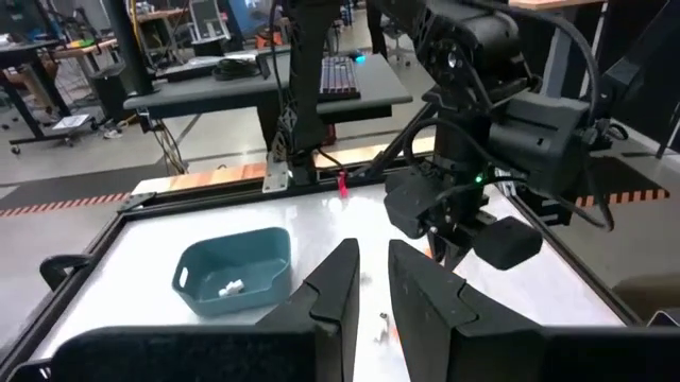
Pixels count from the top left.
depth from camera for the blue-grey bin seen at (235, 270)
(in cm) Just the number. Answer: 52.2
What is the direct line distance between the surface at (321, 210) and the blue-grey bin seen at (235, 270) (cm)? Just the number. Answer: 18.7
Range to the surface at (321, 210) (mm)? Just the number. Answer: 633
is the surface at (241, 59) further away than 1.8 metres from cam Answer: No
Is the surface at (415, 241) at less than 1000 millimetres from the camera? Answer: Yes
